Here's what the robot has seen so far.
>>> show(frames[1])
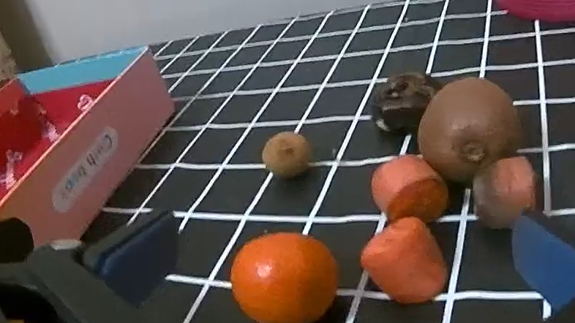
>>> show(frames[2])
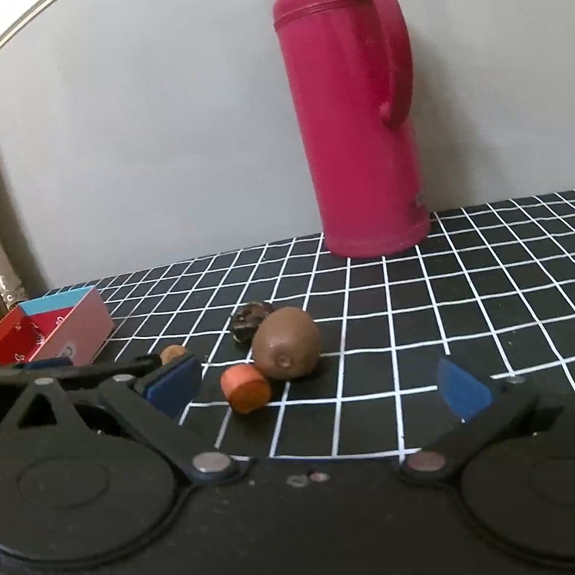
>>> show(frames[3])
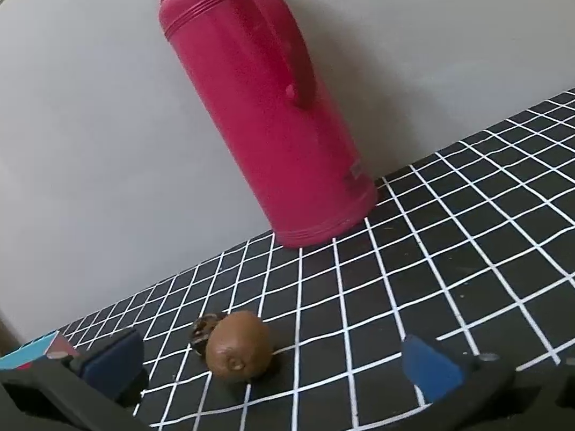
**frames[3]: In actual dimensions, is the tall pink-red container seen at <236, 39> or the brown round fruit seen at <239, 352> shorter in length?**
the brown round fruit

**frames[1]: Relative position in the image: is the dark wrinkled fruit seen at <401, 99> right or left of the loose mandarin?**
right

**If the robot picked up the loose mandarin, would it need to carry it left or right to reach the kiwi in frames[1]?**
right

